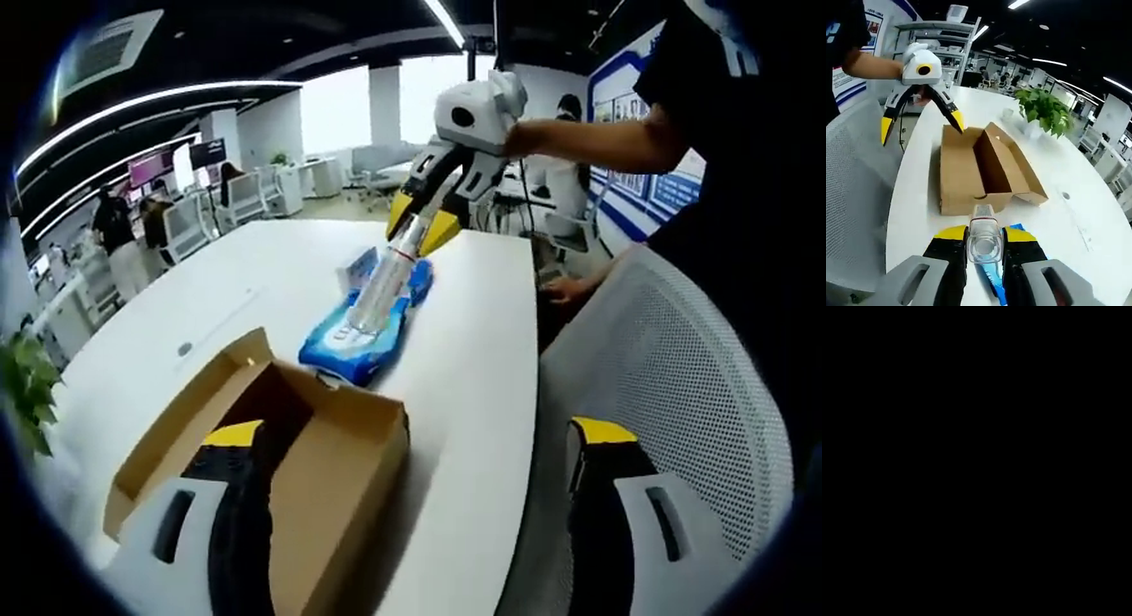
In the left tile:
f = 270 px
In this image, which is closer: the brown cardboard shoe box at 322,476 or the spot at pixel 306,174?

The closer one is the brown cardboard shoe box at 322,476.

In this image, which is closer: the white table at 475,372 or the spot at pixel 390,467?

The closer one is the spot at pixel 390,467.

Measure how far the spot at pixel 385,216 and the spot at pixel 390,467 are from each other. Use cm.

Estimated: 340.9 centimeters.

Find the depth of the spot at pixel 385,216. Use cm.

Looks like 332.6 centimeters.

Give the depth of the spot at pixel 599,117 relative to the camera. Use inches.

It's about 100.8 inches away.

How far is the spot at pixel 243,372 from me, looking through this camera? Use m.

0.292 meters, roughly.

